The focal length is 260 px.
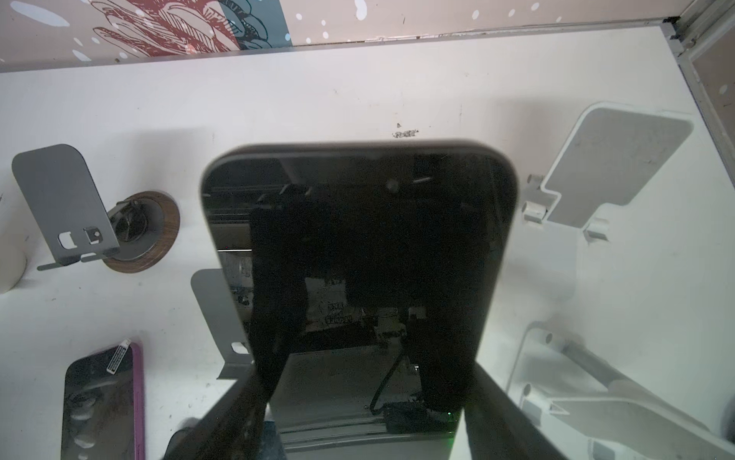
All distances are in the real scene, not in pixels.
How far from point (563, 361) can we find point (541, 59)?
0.339m

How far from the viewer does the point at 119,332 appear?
275 mm

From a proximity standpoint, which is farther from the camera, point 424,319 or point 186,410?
point 186,410

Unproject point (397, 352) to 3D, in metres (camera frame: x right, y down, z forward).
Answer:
(0.009, 0.035, 0.079)

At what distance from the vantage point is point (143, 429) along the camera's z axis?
0.245 meters

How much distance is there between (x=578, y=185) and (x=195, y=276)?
0.299 meters

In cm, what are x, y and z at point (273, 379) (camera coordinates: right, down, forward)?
(-3.1, 4.6, 8.5)

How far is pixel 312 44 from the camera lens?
406 mm

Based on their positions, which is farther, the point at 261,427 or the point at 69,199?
the point at 69,199

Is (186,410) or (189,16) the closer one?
(186,410)

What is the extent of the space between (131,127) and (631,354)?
2.057 feet

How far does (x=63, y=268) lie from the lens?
302 millimetres

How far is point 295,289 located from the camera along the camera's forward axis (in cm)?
6.9

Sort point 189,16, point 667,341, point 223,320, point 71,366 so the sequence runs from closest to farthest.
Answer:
point 223,320 < point 667,341 < point 71,366 < point 189,16

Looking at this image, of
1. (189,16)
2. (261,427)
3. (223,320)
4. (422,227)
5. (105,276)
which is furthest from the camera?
(189,16)

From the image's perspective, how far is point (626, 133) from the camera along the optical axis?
0.566 ft

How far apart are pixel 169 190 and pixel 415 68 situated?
352 mm

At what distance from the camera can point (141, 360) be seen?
0.264 metres

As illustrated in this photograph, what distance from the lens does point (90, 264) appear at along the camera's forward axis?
0.301 m

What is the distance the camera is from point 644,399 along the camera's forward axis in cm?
12.6

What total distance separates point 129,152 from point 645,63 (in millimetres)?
676

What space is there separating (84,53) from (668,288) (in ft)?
2.783

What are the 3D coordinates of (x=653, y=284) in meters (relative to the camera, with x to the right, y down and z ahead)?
(0.271, 0.048, 0.247)
